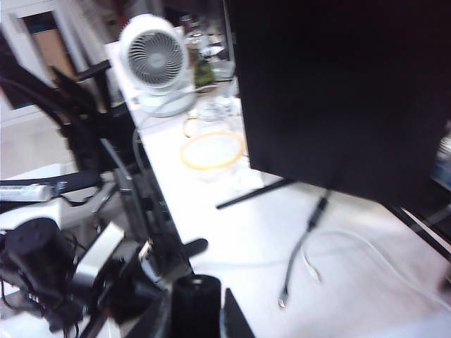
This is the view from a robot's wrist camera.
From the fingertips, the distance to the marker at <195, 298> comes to 0.7 cm.
